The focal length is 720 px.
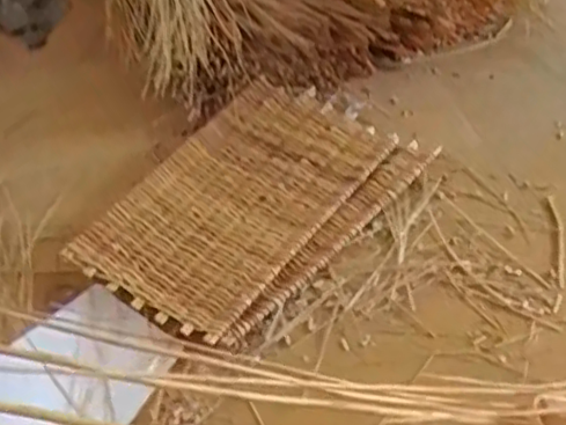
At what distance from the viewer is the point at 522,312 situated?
1.091m

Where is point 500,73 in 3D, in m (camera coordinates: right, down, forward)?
(0.431, -0.275, 1.450)

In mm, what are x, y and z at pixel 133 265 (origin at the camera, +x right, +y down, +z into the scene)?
(-239, 85, 1152)

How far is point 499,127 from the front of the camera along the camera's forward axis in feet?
4.457

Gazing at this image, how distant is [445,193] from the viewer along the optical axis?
4.047ft

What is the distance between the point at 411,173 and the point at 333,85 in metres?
0.268

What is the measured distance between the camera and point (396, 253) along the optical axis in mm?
1171

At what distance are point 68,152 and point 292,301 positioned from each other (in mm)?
623

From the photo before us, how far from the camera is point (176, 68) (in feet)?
4.150

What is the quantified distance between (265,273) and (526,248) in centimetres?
41.9

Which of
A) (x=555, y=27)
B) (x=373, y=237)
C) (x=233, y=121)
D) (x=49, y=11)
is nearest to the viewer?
(x=373, y=237)

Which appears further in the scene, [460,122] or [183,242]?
[460,122]

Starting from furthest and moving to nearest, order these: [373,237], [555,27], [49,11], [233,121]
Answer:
[49,11] → [555,27] → [233,121] → [373,237]

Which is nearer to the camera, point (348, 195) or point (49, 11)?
point (348, 195)

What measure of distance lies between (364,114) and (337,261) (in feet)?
1.123

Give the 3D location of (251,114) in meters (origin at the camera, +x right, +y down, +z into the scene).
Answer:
(-0.058, -0.184, 1.349)

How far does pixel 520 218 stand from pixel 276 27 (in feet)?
1.851

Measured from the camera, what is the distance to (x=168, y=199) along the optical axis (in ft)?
4.033

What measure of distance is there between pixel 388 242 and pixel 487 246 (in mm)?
159

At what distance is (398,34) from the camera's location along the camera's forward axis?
4.637 ft

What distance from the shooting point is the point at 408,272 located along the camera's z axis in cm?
114.1

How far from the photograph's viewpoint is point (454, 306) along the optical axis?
1.095 metres
